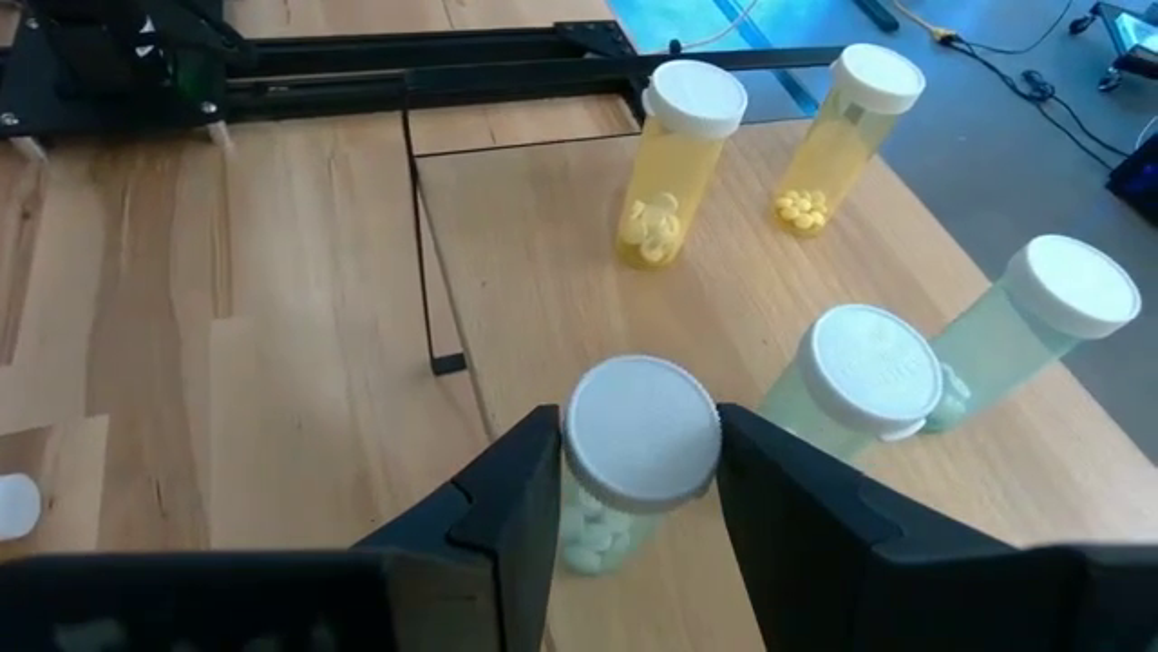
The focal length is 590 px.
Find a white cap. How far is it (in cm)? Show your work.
Position in the image: (641, 422)
Edge pixels: (565, 434), (721, 434)
Apparent span = 721 - 565 = 156 px
Real span ~ 2.6 cm
Distance from the camera = focal length * real span / apparent span = 590 * 2.6 / 156 = 9.8 cm
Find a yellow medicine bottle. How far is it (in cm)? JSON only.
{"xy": [693, 96], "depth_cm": 15.3}
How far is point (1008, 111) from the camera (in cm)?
230.0
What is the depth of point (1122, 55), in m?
2.540
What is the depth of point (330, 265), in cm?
35.7
